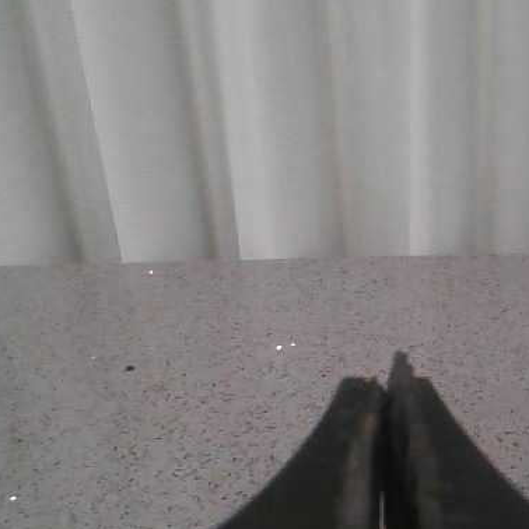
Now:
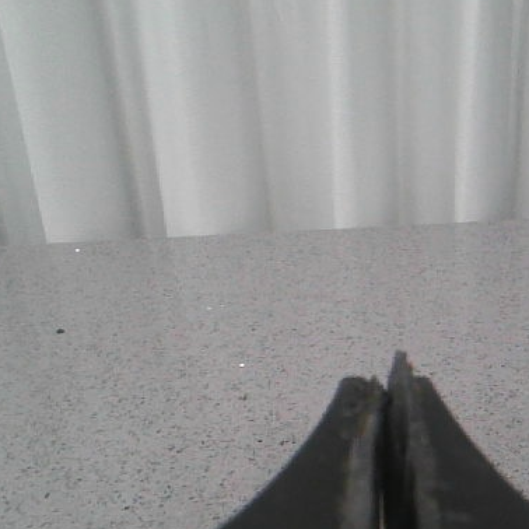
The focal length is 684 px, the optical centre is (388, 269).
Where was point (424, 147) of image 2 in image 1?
[507, 172]
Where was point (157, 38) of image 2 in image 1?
[234, 59]
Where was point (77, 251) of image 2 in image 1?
[151, 273]
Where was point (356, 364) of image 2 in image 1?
hidden
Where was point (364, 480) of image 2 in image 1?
on the gripper
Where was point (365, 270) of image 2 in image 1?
[442, 307]
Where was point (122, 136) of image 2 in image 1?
[197, 157]
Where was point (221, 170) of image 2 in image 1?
[295, 193]
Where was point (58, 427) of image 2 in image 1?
[122, 482]
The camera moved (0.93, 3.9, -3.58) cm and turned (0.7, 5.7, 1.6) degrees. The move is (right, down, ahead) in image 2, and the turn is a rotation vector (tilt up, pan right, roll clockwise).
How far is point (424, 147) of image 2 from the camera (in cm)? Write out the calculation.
Match in image 1: (507, 172)
Lens distortion: small
With the camera's turn undone = (507, 172) rotated by (-0.7, -5.7, -1.6) degrees = (435, 179)
Shift in y = 179 - 147 = 32 px
Pixels from centre = 179 - 269 = -90 px
Depth = (focal length * move down - pixels from centre * move ahead) / shift = (684 * 3.9 - (-90) * (-3.58)) / 32 = (2667.6 - 322.2) / 32 = 2345.4 / 32 = 73.3 cm
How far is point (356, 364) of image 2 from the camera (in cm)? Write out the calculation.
Match in image 1: hidden, so can't triangulate
Estimated depth: about 48.7 cm
